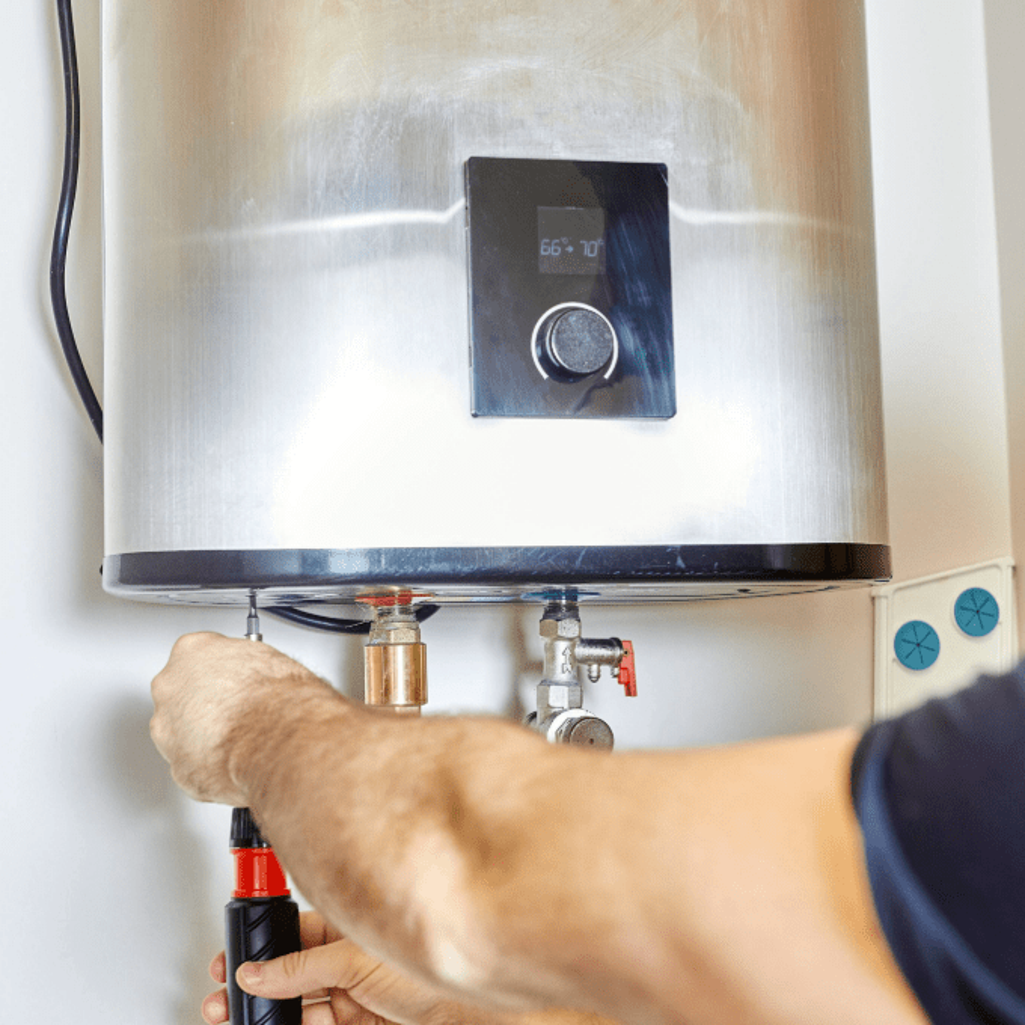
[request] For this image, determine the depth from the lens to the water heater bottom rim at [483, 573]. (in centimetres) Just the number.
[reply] 89.2
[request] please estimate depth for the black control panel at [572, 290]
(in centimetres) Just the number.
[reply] 92.0
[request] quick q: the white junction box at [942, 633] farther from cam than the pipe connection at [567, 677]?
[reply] yes
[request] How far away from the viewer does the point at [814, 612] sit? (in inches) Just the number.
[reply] 48.4
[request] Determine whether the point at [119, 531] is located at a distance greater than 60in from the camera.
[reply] no
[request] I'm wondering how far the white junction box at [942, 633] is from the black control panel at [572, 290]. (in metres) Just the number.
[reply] 0.447
